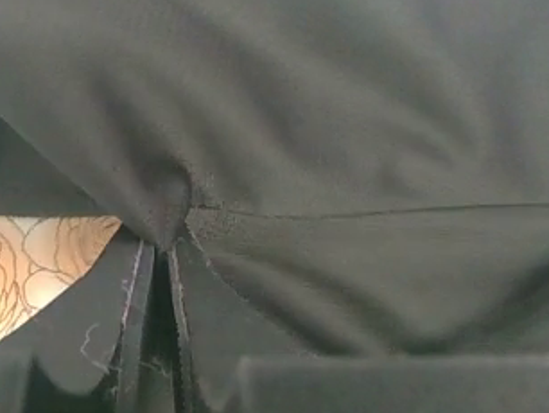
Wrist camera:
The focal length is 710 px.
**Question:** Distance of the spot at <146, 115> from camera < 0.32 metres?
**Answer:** yes

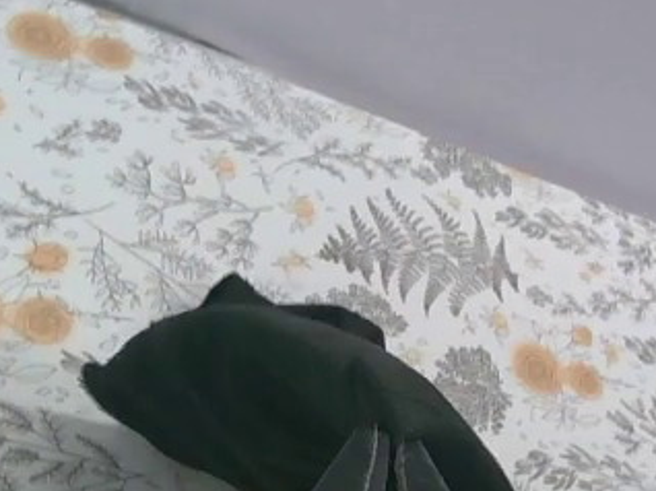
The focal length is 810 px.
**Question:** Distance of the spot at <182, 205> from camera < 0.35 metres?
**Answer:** no

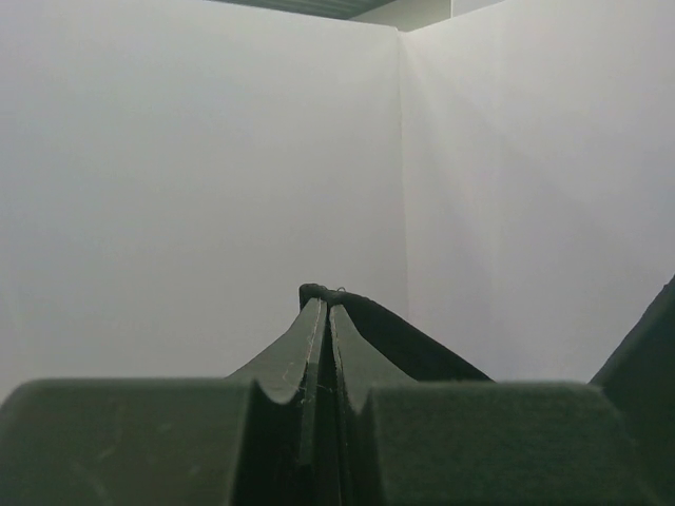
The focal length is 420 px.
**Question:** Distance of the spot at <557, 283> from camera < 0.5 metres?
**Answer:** no

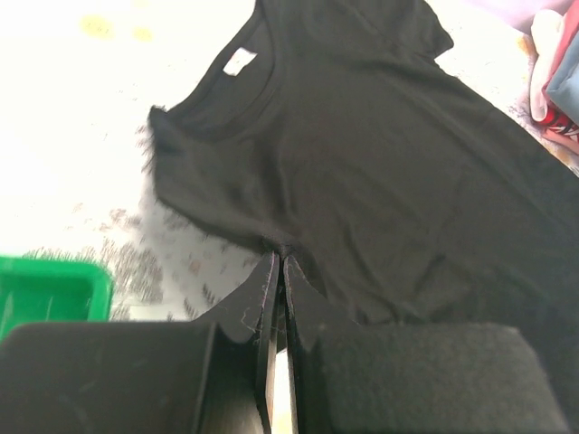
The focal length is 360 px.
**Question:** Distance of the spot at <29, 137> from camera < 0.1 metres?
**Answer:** no

